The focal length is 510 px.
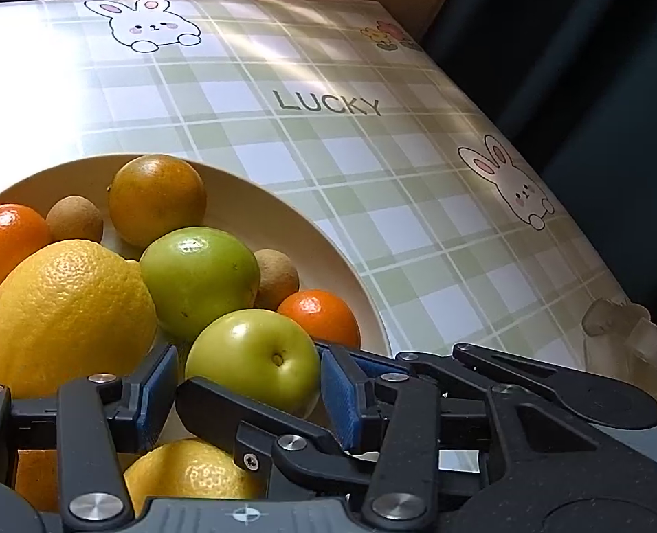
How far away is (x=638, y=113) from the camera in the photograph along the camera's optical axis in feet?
1.252

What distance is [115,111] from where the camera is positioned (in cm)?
27.0

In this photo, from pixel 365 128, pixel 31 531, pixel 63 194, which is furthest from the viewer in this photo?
pixel 365 128

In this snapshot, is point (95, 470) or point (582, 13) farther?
point (582, 13)

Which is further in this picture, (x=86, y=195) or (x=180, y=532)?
(x=86, y=195)

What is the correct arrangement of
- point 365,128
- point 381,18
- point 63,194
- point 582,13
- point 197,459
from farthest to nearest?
point 381,18 → point 582,13 → point 365,128 → point 63,194 → point 197,459

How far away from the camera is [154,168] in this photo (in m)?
0.202

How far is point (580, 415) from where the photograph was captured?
0.146 meters

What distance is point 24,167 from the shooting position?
22.3 centimetres

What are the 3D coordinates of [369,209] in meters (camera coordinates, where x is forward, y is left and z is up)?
(0.311, -0.025, 0.034)

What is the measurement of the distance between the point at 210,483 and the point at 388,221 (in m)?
0.210

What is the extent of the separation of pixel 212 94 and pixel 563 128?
34.9 cm

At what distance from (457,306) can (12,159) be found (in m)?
0.259

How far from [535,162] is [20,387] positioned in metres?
0.500

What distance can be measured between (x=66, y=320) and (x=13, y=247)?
0.049 metres

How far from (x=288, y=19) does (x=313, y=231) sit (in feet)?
0.876

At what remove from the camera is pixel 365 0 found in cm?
53.3

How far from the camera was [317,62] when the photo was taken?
0.389 m

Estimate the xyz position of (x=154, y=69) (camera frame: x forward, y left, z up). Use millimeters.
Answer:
(305, 111, 129)

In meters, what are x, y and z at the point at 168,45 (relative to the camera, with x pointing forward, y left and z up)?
(0.327, 0.109, 0.156)

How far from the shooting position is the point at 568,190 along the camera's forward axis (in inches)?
18.02

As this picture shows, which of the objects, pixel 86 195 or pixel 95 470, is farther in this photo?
pixel 86 195

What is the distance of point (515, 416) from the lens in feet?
0.296
